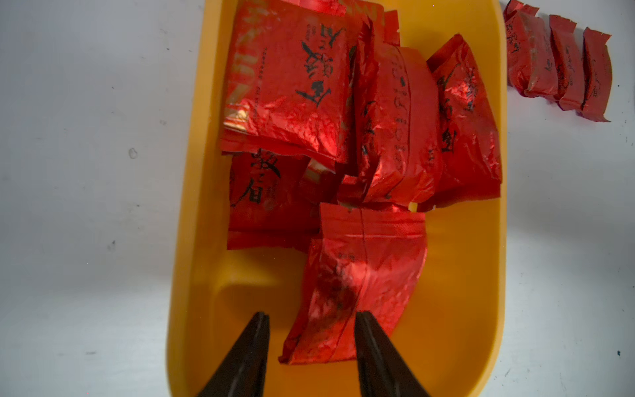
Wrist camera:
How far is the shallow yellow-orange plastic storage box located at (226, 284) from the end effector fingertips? ~6.6 centimetres
